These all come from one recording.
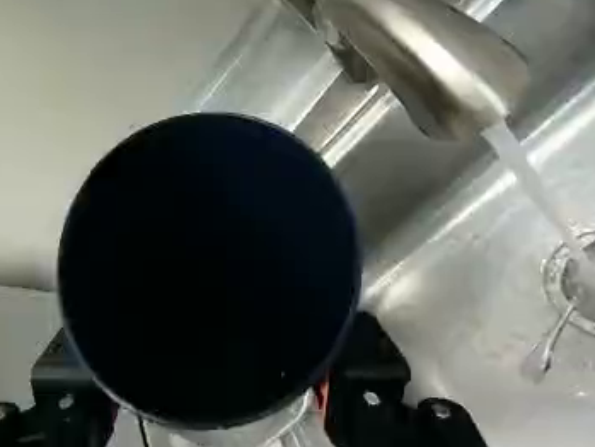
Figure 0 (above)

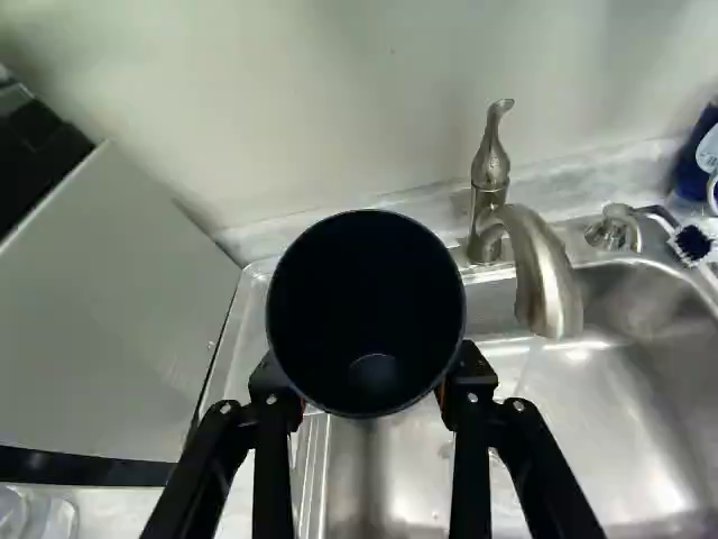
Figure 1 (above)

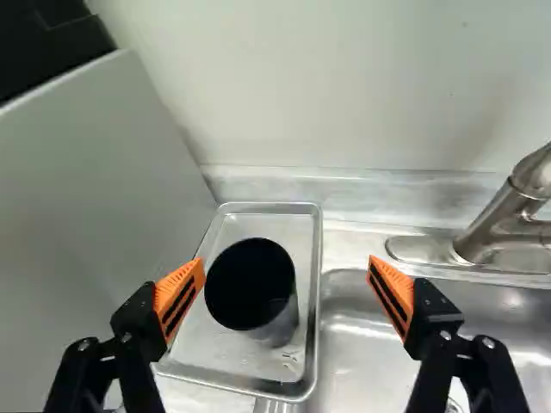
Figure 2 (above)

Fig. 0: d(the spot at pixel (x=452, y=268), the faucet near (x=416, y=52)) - 40.6 centimeters.
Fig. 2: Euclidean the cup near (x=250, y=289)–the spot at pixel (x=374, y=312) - 29.4 centimeters.
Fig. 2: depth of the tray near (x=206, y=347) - 30.7 centimeters.
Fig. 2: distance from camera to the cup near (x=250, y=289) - 26.6 centimeters.
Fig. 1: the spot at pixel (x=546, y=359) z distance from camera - 54.1 centimeters.
